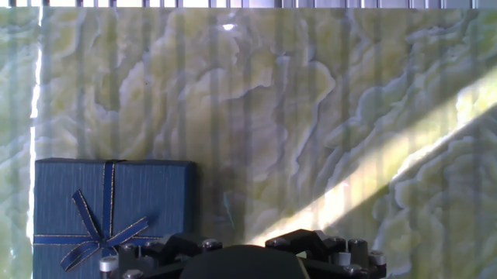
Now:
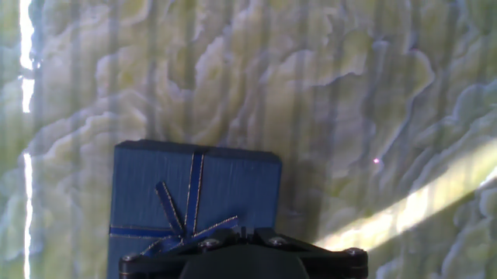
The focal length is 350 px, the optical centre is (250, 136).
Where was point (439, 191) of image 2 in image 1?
[354, 187]
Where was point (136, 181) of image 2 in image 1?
[55, 192]
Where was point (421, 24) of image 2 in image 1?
[317, 38]
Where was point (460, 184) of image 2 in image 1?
[373, 179]
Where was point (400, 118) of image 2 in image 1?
[309, 122]
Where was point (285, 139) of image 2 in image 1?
[206, 149]
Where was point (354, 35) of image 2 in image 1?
[259, 52]
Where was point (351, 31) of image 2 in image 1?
[256, 49]
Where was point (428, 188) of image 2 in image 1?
[343, 185]
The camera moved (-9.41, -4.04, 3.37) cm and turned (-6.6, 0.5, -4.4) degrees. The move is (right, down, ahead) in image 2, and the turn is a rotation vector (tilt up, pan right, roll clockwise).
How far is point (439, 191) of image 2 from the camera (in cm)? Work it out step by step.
Same point in image 1: (354, 187)
Lens distortion: small
Without the rotation = (354, 187) rotated by (6.6, -0.5, 4.4) degrees = (347, 154)
Parallax in x = 347 - 439 = -92 px
Pixels from centre = 347 - 250 = 97 px
Depth = (focal length × move right - pixels from centre × move ahead) / parallax = (350 × (-9.41) - 97 × 3.37) / (-92) = (-3293.5 - 326.89) / (-92) = -3620.39 / (-92) = 39.4 cm
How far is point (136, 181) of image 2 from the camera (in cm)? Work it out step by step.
Same point in image 1: (55, 192)
Lens distortion: small
Without the rotation = (55, 192) rotated by (6.6, -0.5, 4.4) degrees = (51, 136)
Parallax in x = 51 - 136 = -85 px
Pixels from centre = 51 - 250 = -199 px
Depth = (focal length × move right - pixels from centre × move ahead) / parallax = (350 × (-9.41) - (-199) × 3.37) / (-85) = (-3293.5 - (-670.63)) / (-85) = -2622.87 / (-85) = 30.9 cm
